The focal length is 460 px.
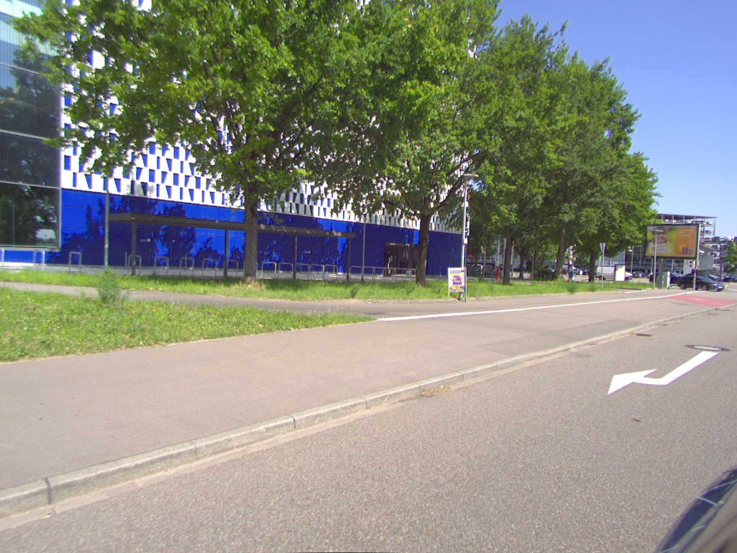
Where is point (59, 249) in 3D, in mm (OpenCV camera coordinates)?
(-15458, -1284, 21993)

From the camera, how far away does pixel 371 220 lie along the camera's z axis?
40492 mm

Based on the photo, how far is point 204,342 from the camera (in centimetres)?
701

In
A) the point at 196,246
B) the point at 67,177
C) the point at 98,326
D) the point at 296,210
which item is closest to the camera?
the point at 98,326

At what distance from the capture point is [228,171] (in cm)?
1470

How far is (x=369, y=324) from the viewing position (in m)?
9.81

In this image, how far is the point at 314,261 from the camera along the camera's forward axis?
35451 millimetres

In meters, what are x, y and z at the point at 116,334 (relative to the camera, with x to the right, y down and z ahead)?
(-3.81, 0.85, 6.73)

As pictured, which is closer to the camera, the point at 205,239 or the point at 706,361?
the point at 706,361

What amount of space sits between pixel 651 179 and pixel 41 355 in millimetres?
46541

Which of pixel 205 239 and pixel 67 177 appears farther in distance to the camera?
pixel 205 239

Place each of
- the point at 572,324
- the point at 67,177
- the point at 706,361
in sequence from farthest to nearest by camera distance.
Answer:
1. the point at 67,177
2. the point at 572,324
3. the point at 706,361

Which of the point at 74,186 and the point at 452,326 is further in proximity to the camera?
the point at 74,186

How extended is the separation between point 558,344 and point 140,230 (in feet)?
75.8

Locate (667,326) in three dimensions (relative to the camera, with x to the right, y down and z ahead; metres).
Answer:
(8.68, 1.40, 13.84)

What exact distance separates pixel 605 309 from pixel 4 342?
56.6 ft

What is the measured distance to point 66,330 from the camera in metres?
6.66

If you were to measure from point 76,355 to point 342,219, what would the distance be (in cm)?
3219

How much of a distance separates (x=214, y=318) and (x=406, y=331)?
3777 millimetres

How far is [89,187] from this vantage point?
2287 centimetres

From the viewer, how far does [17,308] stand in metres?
7.67

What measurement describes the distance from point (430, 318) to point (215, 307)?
5.14m

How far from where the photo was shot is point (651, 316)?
51.1ft
